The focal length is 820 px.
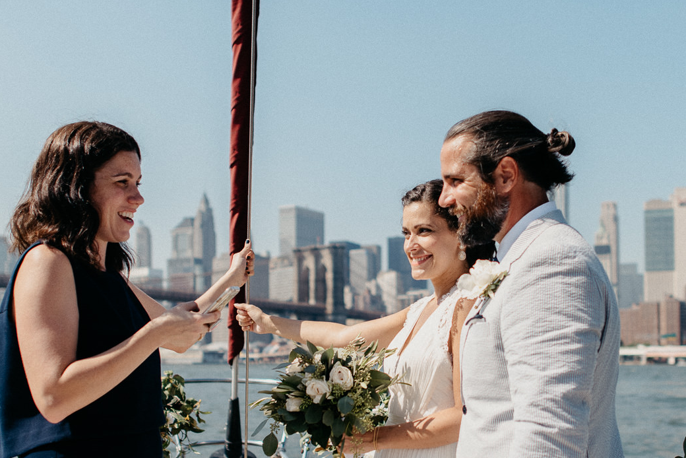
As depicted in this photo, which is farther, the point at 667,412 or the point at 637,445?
the point at 667,412

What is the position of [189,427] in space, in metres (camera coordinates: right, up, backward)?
(-0.70, -0.92, -3.86)

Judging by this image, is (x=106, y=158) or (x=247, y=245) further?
(x=247, y=245)

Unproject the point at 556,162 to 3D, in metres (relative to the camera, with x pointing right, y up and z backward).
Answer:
(0.53, 0.17, -2.00)

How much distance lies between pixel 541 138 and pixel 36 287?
1219 millimetres

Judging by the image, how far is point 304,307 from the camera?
2727 centimetres

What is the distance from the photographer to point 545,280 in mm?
1667

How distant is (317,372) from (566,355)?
1136 millimetres

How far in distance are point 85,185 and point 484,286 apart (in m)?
0.98

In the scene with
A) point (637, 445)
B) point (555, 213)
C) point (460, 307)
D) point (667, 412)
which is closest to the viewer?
point (555, 213)

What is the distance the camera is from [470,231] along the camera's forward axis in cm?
212

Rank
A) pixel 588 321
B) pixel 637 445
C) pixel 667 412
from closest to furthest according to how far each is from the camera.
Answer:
pixel 588 321 → pixel 637 445 → pixel 667 412

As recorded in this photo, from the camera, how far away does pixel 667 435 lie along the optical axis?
25049 mm

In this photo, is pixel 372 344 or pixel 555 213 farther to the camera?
pixel 372 344

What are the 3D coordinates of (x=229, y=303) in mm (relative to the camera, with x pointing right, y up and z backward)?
(-339, -227, -2535)

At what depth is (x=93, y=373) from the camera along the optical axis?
182cm

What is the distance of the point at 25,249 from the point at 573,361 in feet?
4.20

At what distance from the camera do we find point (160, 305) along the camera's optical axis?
8.42ft

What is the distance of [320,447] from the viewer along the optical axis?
101 inches

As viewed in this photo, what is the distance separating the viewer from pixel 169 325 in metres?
1.94

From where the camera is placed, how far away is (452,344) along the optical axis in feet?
8.25

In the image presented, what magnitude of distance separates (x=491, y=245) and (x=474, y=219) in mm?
720

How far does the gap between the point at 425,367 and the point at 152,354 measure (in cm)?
91
